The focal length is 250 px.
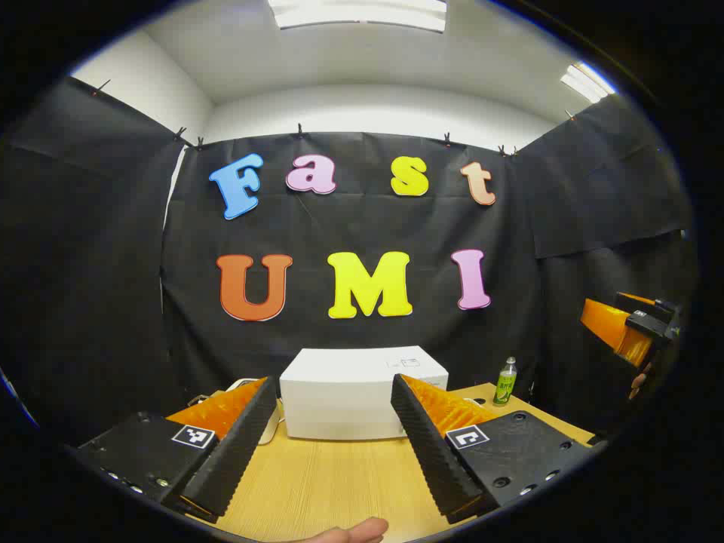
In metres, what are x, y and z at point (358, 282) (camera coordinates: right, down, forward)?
(-0.013, 0.049, 0.942)

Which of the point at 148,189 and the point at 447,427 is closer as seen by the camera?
the point at 447,427

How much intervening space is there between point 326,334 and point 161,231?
0.841m

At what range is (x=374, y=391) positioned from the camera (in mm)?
482

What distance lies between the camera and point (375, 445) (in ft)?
1.550

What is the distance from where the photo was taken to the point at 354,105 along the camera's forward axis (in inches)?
54.55

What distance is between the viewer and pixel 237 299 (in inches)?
32.88

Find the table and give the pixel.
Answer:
(326, 483)

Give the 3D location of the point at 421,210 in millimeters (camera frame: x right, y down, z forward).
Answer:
(269, -308, 1016)

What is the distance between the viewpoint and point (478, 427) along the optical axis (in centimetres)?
7.1

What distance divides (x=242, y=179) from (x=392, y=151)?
28.36 inches

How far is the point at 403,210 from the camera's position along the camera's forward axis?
1008 mm

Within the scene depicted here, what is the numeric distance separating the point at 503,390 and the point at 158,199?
1.516 meters

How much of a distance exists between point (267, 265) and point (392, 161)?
0.784 meters

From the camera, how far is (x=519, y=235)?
3.301ft

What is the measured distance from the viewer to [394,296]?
95.0 centimetres

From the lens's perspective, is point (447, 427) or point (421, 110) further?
point (421, 110)
